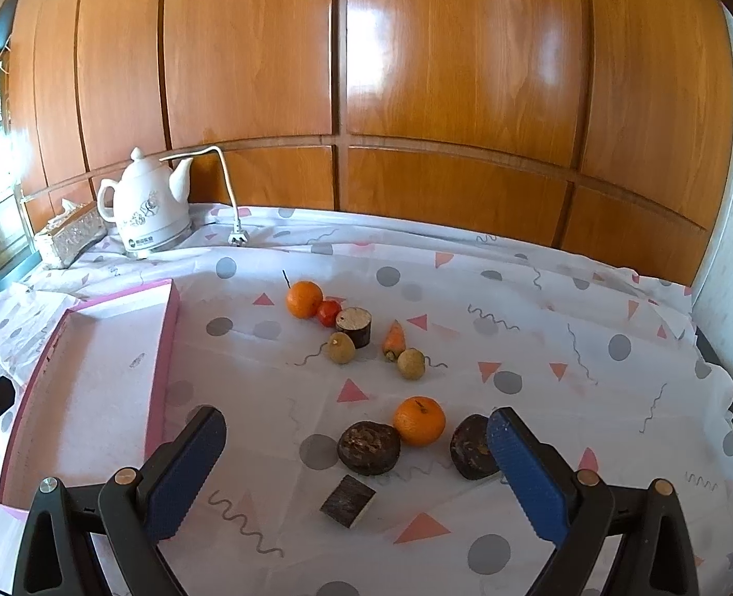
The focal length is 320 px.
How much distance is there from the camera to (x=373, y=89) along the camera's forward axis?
0.416m

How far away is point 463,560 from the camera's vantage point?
0.147m

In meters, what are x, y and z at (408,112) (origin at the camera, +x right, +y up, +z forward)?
(0.066, 0.284, 0.425)

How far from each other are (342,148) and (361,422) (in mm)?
433

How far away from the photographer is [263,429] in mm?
231

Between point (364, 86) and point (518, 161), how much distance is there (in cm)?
26.3

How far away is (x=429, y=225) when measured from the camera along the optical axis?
0.510 m

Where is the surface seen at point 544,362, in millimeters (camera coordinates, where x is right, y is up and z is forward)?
(194, -68, 304)

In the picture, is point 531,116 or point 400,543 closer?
point 400,543

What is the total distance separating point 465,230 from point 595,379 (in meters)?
0.314

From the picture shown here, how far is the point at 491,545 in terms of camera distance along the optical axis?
15.4cm

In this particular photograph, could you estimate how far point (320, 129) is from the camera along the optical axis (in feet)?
1.540

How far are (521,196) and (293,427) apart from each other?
46.7 centimetres

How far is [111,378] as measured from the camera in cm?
24.8

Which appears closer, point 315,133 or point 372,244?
point 372,244

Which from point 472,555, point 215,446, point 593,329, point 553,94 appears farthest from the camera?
point 553,94

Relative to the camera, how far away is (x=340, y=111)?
0.453 meters

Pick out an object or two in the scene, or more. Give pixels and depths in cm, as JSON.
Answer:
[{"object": "pink-rimmed shallow tray", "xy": [169, 326], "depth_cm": 29.9}, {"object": "small red fruit", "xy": [329, 313], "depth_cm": 33.1}, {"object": "small carrot", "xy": [394, 339], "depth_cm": 31.2}, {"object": "dark cut block", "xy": [347, 500], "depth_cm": 16.2}]
